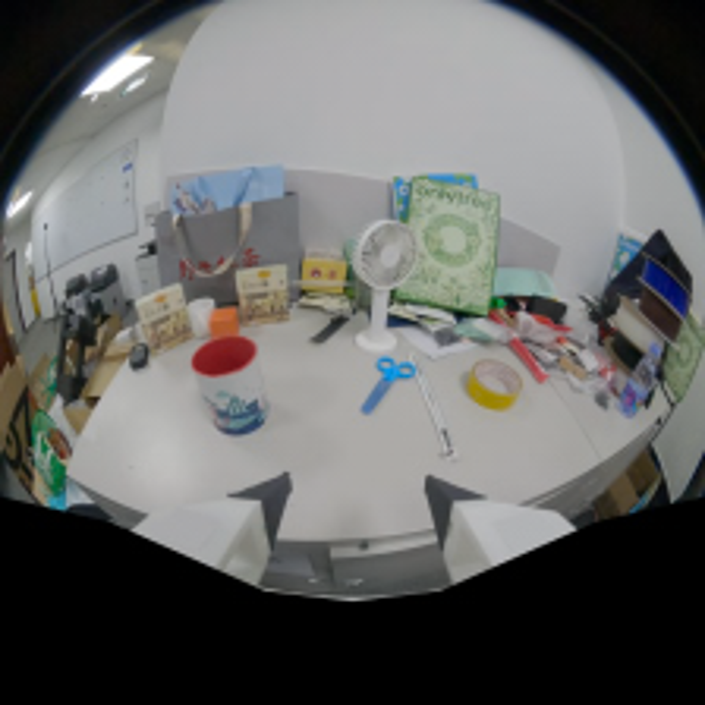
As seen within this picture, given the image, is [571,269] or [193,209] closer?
[193,209]

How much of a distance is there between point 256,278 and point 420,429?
1.213 ft

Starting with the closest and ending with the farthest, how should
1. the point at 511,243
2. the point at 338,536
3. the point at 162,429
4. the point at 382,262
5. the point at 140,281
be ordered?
the point at 338,536, the point at 162,429, the point at 382,262, the point at 511,243, the point at 140,281

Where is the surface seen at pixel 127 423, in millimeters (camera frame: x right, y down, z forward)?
(-326, 100, 286)

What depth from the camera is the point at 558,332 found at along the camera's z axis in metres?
0.434

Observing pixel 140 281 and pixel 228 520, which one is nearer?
pixel 228 520

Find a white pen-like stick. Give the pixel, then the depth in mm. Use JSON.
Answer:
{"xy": [435, 420], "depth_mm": 332}

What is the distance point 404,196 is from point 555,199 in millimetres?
575

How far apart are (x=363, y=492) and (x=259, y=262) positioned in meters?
0.457

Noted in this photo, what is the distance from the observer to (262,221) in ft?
1.516

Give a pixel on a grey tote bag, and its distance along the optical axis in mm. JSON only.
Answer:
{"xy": [225, 240], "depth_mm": 445}

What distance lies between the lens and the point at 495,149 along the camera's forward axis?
517 mm

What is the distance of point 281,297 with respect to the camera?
49.5cm

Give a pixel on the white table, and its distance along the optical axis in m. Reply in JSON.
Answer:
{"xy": [338, 457], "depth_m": 0.287}

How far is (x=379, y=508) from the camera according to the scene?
0.778 ft

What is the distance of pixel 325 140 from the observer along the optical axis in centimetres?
49.5

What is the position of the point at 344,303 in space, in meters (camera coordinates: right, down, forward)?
(-0.017, -0.109, 0.583)

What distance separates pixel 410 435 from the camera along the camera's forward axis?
31.6 cm

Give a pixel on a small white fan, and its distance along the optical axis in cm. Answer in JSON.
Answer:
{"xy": [379, 278], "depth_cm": 39.7}

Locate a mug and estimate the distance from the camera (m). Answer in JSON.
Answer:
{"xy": [234, 382], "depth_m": 0.261}

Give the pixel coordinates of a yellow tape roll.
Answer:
(495, 382)

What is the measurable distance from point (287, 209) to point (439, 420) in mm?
457

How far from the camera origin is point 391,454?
29.2 centimetres
